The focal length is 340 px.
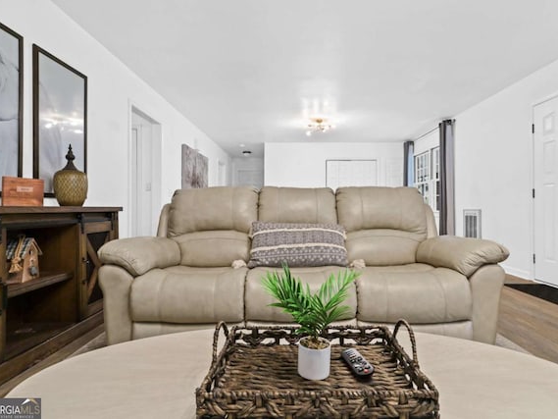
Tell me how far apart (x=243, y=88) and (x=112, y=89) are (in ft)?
5.37

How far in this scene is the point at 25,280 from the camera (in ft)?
6.89

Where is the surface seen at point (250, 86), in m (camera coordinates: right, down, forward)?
(-0.37, -1.62, 4.51)

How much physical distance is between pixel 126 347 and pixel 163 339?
120 millimetres

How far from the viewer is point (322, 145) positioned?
829 cm

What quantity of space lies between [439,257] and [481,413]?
4.94 feet

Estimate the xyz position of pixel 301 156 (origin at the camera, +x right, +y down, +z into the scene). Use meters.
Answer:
(0.56, -1.30, 8.32)

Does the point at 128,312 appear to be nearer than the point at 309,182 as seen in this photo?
Yes

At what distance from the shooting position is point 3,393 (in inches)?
63.1

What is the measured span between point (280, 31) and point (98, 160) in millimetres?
2090

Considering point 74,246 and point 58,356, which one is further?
point 74,246

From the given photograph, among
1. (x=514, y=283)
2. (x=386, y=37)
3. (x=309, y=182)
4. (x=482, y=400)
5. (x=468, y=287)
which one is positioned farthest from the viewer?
(x=309, y=182)

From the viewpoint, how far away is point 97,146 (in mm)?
3311

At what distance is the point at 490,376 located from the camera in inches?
33.3

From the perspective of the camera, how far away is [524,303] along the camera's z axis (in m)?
3.00

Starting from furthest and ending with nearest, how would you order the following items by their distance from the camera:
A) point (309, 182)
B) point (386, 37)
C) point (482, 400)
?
point (309, 182) → point (386, 37) → point (482, 400)

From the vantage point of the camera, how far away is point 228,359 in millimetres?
894

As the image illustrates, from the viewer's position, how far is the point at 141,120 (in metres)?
4.77

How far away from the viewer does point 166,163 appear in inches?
202

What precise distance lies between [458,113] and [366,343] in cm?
579

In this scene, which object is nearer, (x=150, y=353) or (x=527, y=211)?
(x=150, y=353)

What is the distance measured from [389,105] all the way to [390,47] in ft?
6.62

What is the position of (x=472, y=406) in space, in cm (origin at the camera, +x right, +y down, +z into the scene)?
(41, 42, 71)
